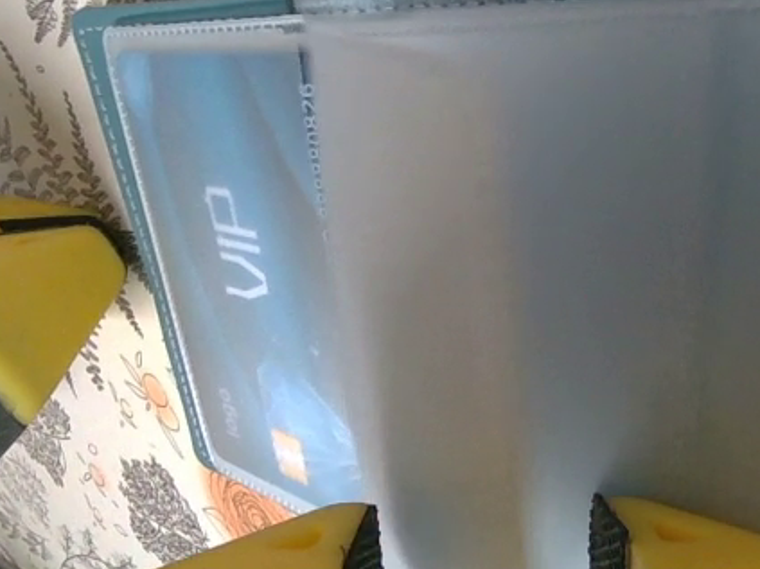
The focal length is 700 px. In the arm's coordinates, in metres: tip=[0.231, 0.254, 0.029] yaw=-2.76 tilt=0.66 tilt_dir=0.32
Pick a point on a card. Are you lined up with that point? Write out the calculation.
Card: pixel (239, 282)
Going straight down, the gripper lands at: (521, 498)
Offset right in the image ≈ -0.057 m
Offset up in the image ≈ 0.020 m
Image right, in the arm's axes = (cos(yaw), sin(yaw)) = (cos(-2.76), sin(-2.76)) = (-0.928, -0.372)
Image up, in the arm's axes = (-sin(yaw), cos(yaw)) = (0.372, -0.928)
Move = offset right * image right + offset up * image up = -0.057 * (-0.928, -0.372) + 0.020 * (0.372, -0.928) = (0.060, 0.003) m
Goal = tip + move = (0.231, 0.254) + (0.060, 0.003) = (0.291, 0.257) m
Length of the move = sqrt(0.060^2 + 0.003^2) = 0.060 m
Lined up (within 0.02 m)? 0.060 >= 0.02, so no
